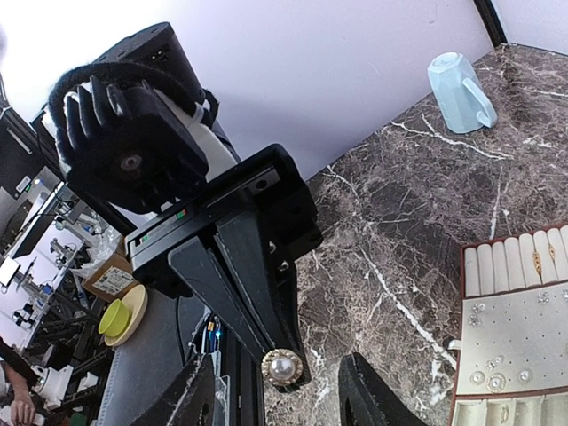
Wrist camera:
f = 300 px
Question: Less than 11 centimeters between the lens and point column 147, row 62?
Answer: nope

Question: Need depth of point column 201, row 291 from the camera. Tell me briefly.
Answer: Estimated at 12.5 centimeters.

Question: Could you estimate how far point column 61, row 270 is from the camera? Tell me briefly.
Answer: It's roughly 293.6 centimeters from the lens.

Question: What's the camera's distance to point column 469, row 57? Tell me briefly.
Answer: It's 54.0 centimeters away.

Question: What depth does the camera see point column 90, row 68 at? Tell me briefly.
Answer: I'd estimate 7.4 centimeters.

Question: Looking at this photo, what's the depth of point column 122, row 255? Tell me briefly.
Answer: Point column 122, row 255 sits about 73.1 centimeters away.

Question: From the viewpoint of this shot, is point column 65, row 387 under 30 centimeters away?
Answer: nope

